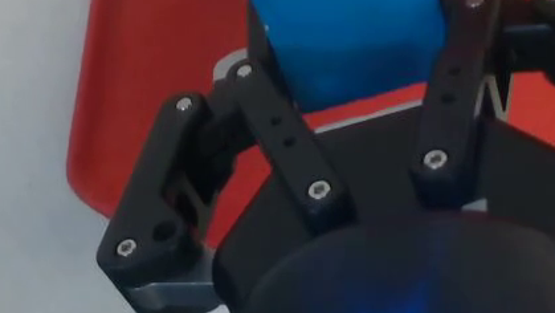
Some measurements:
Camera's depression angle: 46°
